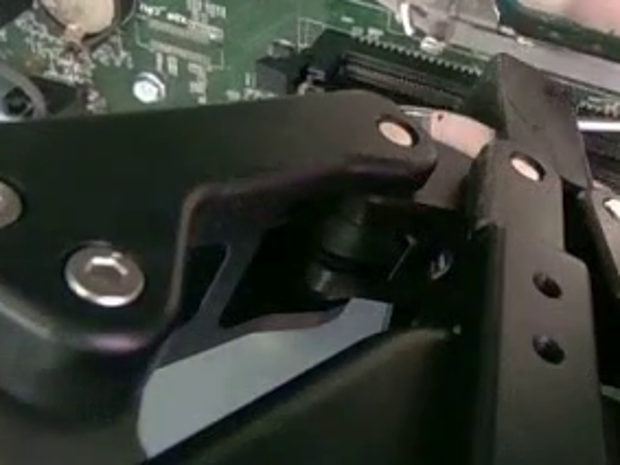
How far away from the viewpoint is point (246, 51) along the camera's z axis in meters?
0.20

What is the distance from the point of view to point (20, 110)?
226mm

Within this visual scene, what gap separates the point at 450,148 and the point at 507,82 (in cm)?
2.5

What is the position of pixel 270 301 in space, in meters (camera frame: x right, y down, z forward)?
(-0.004, 0.008, 0.112)

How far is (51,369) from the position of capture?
73 mm

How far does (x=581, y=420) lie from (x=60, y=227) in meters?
0.05

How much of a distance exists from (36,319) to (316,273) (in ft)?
0.16

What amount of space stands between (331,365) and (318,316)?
3.3 centimetres

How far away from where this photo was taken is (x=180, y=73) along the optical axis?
0.686 ft

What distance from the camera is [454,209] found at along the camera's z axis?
0.393 ft

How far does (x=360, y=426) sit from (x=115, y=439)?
2.0 cm

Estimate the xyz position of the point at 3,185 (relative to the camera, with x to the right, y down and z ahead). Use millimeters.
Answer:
(-26, -4, 81)

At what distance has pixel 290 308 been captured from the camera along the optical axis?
11.4cm

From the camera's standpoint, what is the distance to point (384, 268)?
0.391ft

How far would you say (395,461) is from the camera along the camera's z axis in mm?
76

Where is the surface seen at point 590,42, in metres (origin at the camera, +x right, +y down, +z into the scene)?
(0.052, -0.035, 0.154)

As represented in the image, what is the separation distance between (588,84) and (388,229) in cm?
7.0

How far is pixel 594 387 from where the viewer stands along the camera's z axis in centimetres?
8.1
